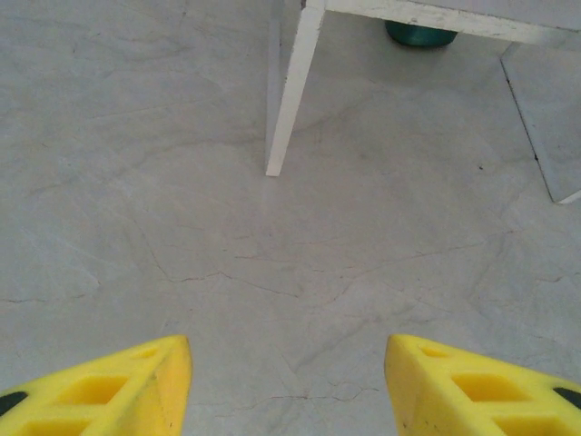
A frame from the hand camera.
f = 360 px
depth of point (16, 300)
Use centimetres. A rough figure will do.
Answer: ~23 cm.
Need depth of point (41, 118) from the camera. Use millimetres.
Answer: ~290 mm.
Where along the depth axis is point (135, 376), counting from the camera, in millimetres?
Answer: ~68 mm.
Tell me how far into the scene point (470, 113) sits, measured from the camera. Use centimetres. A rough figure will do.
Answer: ~38 cm.
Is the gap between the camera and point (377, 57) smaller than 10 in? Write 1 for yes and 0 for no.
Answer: 0
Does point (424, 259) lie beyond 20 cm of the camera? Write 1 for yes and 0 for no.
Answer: 1
